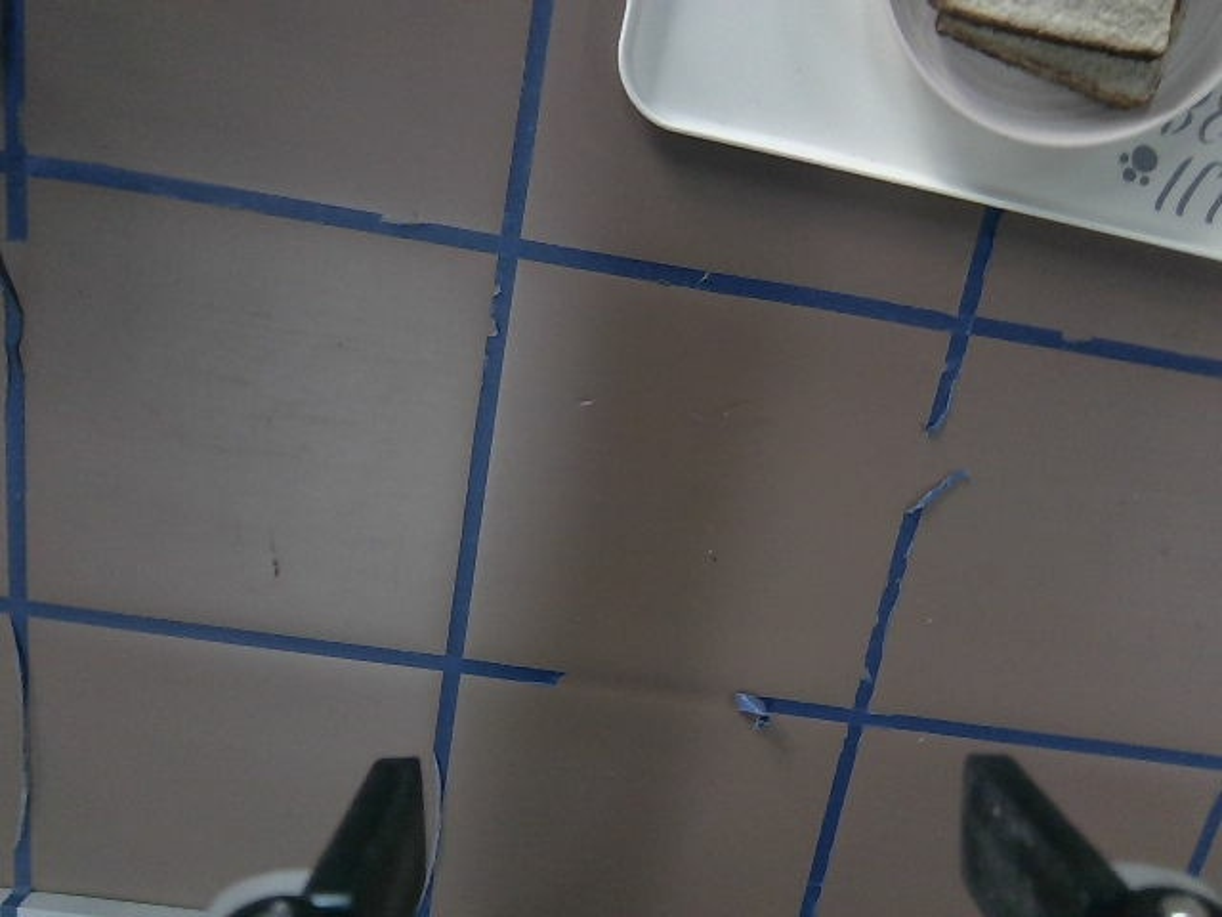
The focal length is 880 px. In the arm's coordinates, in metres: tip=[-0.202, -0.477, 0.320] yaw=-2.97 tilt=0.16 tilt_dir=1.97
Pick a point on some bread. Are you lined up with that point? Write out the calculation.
Bread: pixel (1121, 27)
Spot straight below the gripper: (617, 415)
Offset right in the picture ≈ 0.233 m
Offset up in the picture ≈ 0.185 m
Picture right, in the arm's axes = (cos(yaw), sin(yaw)) = (cos(-2.97), sin(-2.97)) = (-0.985, -0.171)
Picture up, in the arm's axes = (-sin(yaw), cos(yaw)) = (0.171, -0.985)
Move = offset right · picture right + offset up · picture up = 0.233 · (-0.985, -0.171) + 0.185 · (0.171, -0.985) = (-0.198, -0.222) m
New position = tip + move = (-0.202, -0.477) + (-0.198, -0.222) = (-0.400, -0.699) m
Distance to move = √((-0.198)² + (-0.222)²) = 0.297 m
Lined up (within 0.02 m)? 0.297 ≥ 0.02, so no
